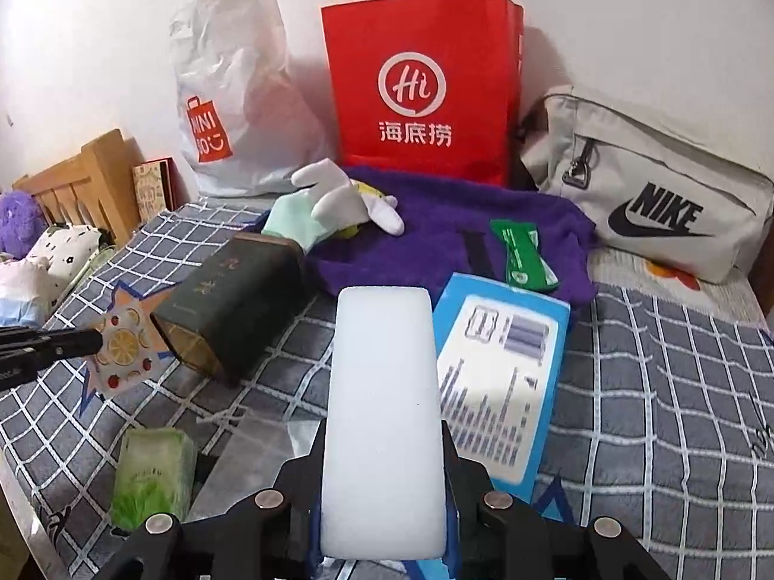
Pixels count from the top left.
**To touch the green tissue pack, would the camera have to travel farther than the white foam block seen at (383, 395) is from it?
[A] yes
[B] no**
A

**If this image had been mistakenly mirrored left-to-right, on which side of the white foam block seen at (383, 395) would the green tissue pack appear, left or right?
[A] left
[B] right**
B

**If I tell someone standing where the camera is to look right of the white foam block seen at (383, 395) to find the green tissue pack, is that correct advice?
[A] no
[B] yes**
A

